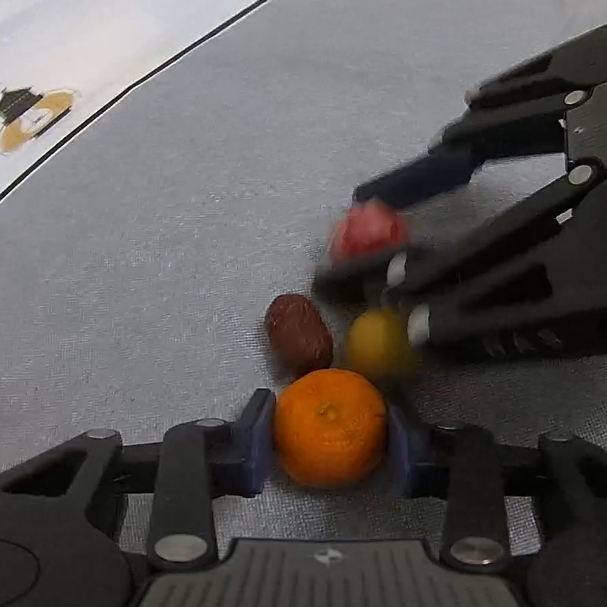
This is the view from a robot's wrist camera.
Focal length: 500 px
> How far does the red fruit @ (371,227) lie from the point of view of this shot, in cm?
Approximately 17.1 centimetres.
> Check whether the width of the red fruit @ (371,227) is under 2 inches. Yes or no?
Yes.
